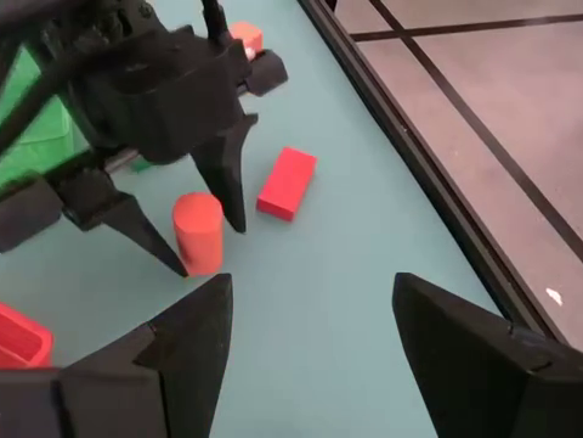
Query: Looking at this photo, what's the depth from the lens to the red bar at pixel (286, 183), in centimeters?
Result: 30.2
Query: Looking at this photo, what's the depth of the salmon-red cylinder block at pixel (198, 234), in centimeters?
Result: 21.6
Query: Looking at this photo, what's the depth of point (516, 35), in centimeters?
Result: 218.6
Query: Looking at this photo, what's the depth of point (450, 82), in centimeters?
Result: 188.1
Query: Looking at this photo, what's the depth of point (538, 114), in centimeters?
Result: 184.8
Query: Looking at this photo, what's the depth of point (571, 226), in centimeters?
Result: 150.8
